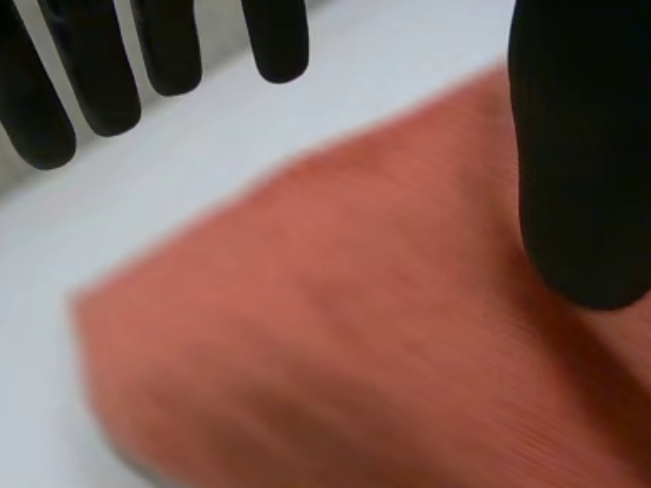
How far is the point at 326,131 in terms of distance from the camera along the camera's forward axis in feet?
1.607

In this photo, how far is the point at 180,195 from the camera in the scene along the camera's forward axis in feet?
1.602

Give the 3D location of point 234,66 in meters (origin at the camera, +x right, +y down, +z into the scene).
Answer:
(-0.108, -0.209, 0.769)

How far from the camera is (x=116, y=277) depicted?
0.398 m

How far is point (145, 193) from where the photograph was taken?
20.29 inches

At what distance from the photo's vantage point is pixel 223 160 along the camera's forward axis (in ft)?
1.691

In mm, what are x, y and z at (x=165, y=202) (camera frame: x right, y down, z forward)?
(-120, -31, 485)

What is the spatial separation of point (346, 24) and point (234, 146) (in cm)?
27.8

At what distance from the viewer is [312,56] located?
677mm

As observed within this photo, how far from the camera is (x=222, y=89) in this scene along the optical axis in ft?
2.288

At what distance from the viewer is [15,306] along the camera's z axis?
43.3cm

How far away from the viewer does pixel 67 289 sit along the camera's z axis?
1.396ft

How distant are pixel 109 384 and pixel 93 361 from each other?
28 millimetres

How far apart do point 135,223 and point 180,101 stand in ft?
0.958

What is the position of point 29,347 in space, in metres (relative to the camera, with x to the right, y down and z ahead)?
(-0.178, 0.063, 0.381)
